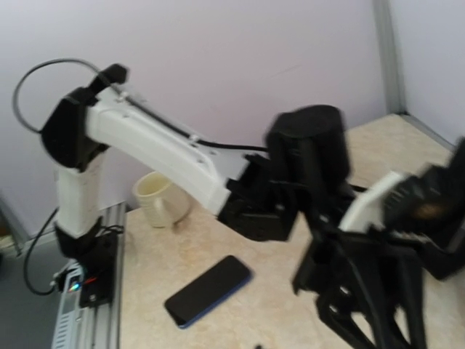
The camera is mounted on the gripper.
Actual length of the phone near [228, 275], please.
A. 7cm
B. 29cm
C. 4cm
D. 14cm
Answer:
D. 14cm
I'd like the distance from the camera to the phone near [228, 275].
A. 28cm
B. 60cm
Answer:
B. 60cm
